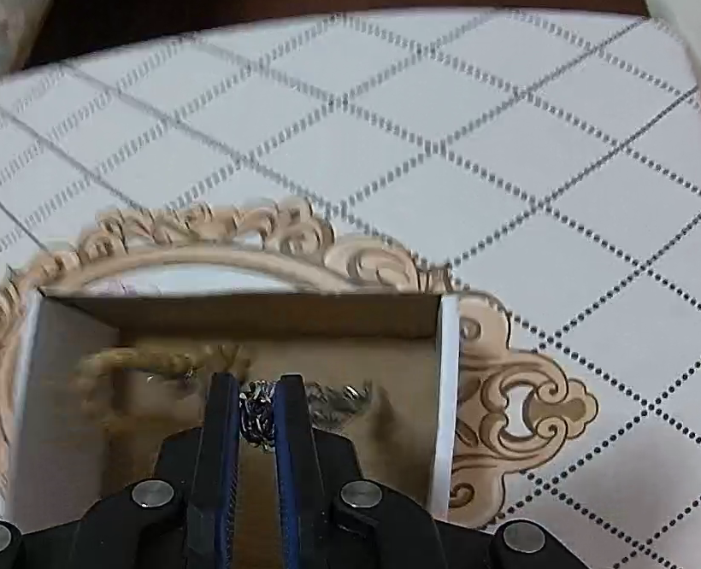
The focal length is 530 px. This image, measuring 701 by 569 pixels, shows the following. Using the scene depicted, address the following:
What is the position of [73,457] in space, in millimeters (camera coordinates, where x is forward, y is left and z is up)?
(222, 131, -87)

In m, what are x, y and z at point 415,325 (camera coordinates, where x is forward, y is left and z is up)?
(0.222, -0.027, -0.017)

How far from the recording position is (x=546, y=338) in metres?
0.24

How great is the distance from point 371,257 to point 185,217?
108 mm

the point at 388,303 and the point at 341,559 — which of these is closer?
the point at 341,559

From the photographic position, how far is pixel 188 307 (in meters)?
0.21

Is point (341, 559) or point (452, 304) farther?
point (452, 304)

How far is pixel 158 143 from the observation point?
0.984 ft

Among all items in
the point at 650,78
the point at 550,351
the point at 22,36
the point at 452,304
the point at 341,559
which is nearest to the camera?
the point at 341,559

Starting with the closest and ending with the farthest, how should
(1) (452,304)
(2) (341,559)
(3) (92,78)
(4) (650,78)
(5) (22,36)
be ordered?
(2) (341,559) → (1) (452,304) → (4) (650,78) → (3) (92,78) → (5) (22,36)

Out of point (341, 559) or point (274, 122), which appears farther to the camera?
point (274, 122)

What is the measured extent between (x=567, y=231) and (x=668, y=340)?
7.6 cm

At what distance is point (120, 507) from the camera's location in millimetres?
70

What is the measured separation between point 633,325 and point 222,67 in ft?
0.92

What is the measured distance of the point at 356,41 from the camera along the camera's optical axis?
0.977ft

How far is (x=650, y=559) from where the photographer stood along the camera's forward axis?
19.7 centimetres

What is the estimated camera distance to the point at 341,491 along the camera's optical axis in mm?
81

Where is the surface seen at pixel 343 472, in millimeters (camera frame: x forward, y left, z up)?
(89, 0, -33)

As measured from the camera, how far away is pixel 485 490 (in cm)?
22.1

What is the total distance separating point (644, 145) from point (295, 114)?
200mm

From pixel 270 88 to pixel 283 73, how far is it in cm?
1.3

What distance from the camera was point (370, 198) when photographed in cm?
26.8

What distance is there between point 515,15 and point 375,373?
9.00 inches
